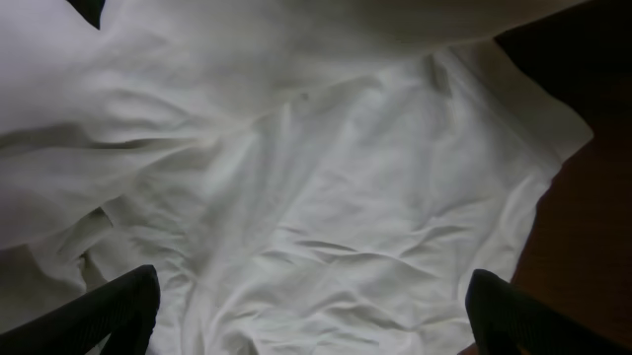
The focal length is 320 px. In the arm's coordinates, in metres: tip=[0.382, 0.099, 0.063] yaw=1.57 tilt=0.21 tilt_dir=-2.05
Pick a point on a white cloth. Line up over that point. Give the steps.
White cloth: pixel (314, 178)
Going straight down, the gripper lands at: (340, 197)
Error right in the picture ≈ -0.014 m
Error up in the picture ≈ 0.009 m
Picture right, in the arm's axes = (cos(yaw), sin(yaw)) = (cos(1.57), sin(1.57)) = (0.001, 1.000)
Picture up, in the arm's axes = (-sin(yaw), cos(yaw)) = (-1.000, 0.001)
Move = error right × picture right + error up × picture up = -0.014 × (0.001, 1.000) + 0.009 × (-1.000, 0.001) = (-0.009, -0.014) m
New position = tip + move = (0.382, 0.099) + (-0.009, -0.014) = (0.373, 0.085) m
Distance to move = √((-0.009)² + (-0.014)²) = 0.017 m
Lined up to begin with (within 0.02 m)? 0.017 < 0.02, so yes
